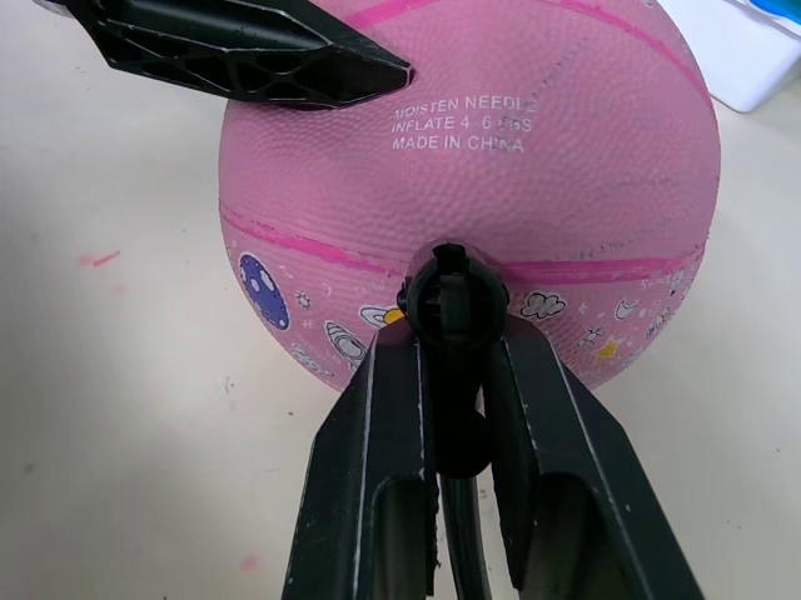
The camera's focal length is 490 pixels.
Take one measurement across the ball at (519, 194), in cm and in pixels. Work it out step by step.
Real span ≈ 13.4 cm
Edges: (220, 194), (716, 194)
Apparent span = 716 - 220 = 496 px
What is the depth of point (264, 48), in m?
0.107
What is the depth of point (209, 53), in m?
0.111
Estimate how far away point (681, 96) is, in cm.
11.1
